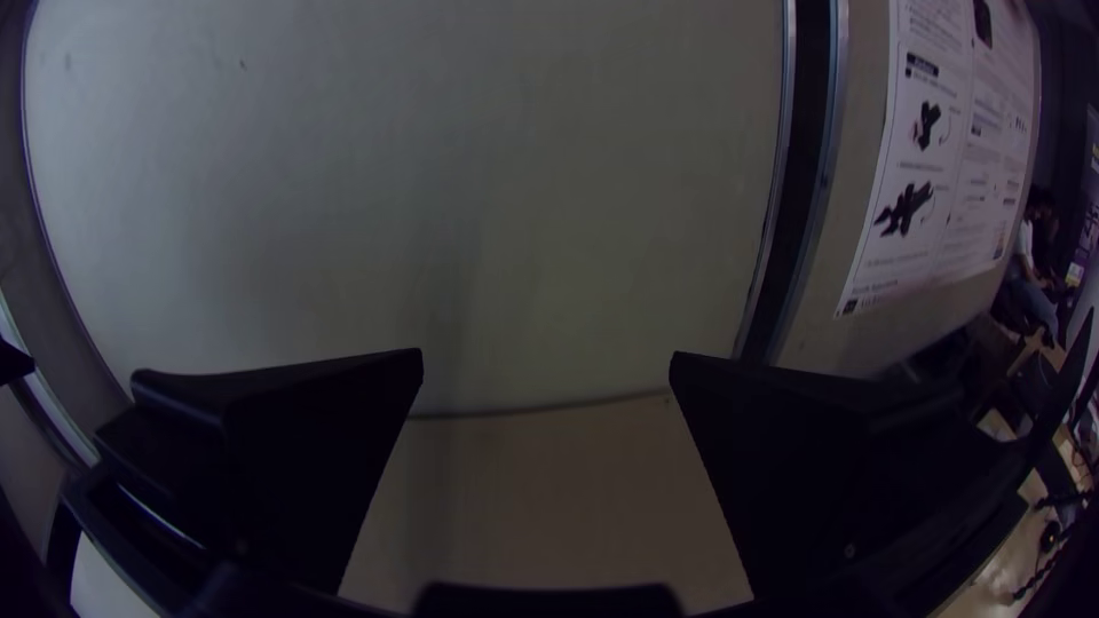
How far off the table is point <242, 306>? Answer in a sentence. Its height is 8.5 in.
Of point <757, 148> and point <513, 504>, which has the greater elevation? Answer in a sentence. It's point <757, 148>.
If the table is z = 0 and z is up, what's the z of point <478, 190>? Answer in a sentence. It's 13.7 in up.
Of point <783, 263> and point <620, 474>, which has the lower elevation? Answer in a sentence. It's point <620, 474>.
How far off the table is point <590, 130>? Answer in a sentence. Its height is 16.1 in.
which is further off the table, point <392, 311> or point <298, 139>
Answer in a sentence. Point <298, 139> is higher.
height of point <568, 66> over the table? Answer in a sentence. Its height is 19.0 in.
